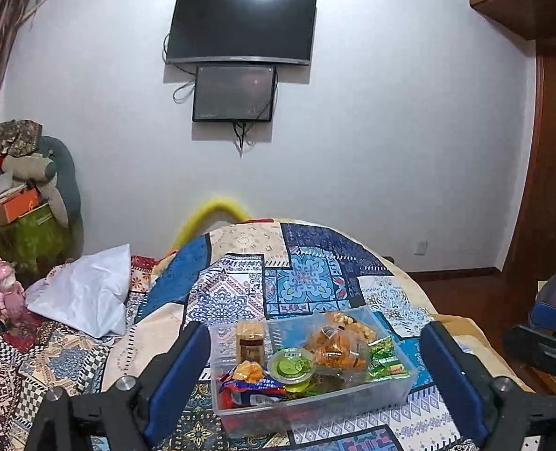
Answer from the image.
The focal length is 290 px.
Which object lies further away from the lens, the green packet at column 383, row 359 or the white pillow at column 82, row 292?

the white pillow

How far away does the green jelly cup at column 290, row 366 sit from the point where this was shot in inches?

12.1 in

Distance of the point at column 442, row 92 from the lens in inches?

54.8 in

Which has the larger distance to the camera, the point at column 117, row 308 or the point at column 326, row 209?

the point at column 326, row 209

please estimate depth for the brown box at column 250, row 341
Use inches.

13.9 in

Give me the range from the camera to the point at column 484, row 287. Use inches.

68.5 in

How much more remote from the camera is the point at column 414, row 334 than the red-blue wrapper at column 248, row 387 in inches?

8.1 in

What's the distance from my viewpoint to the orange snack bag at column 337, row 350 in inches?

12.0 in

